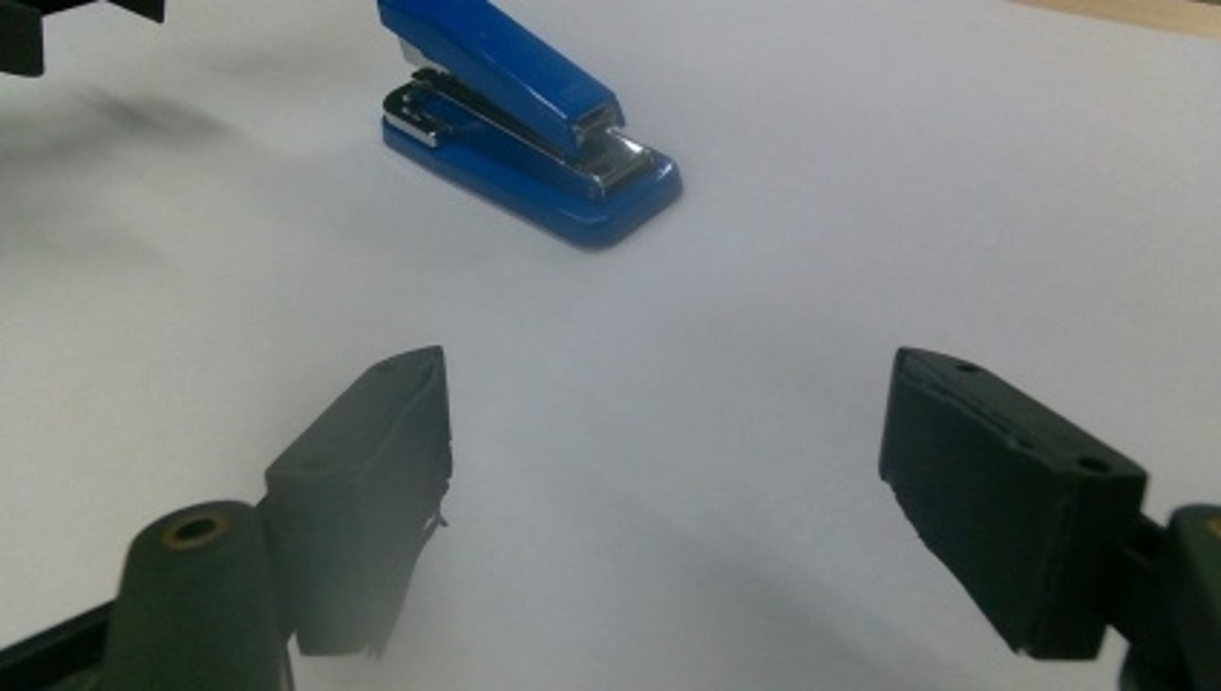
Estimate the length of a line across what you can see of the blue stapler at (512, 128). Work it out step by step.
Real size ≈ 5.5 cm
Endpoints: (480, 191), (554, 51)
Size in the image = √((554 - 480)² + (191 - 51)²) = 158 px
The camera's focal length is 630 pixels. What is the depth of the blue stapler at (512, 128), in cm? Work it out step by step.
Distance = focal length × real size / size in the image = 630 × 5.5 / 158 = 21.9 cm
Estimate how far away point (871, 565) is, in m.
0.13
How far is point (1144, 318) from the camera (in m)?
0.17
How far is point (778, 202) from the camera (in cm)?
21.8
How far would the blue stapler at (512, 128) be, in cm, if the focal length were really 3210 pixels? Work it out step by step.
Distance = focal length × real size / size in the image = 3210 × 5.5 / 158 = 111.7 cm
